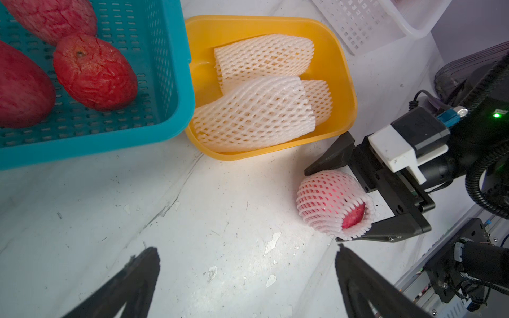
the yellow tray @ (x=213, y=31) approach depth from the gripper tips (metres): 0.20
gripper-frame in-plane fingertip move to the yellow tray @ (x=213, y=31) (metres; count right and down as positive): -0.05, -0.12
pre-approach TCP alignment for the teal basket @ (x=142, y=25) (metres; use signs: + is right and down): -0.15, -0.13
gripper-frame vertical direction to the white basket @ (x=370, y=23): up
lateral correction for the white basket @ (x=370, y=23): right
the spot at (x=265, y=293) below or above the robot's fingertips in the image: below
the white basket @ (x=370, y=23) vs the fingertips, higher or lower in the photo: higher
